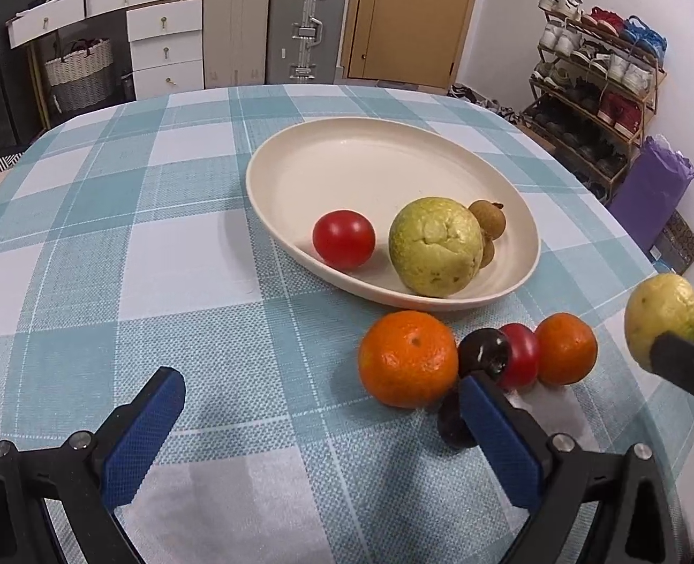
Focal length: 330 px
- Find a glossy tomato and give the pixel. Not visible? Then just say "missing".
- [344, 238]
- Estimate the camera's range to the smooth cream oval dish located at [331, 165]. No need to be exact. Tell me briefly. Not visible? Then just say "missing".
- Estimated at 27 cm.
- What's the camera's distance to pixel [304, 38]? No need to be exact. Tell me briefly.
- It's 141 cm away.
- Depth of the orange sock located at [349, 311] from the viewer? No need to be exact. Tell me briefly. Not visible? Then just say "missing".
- missing
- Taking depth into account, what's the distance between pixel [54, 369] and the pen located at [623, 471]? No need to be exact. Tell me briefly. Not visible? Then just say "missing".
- missing
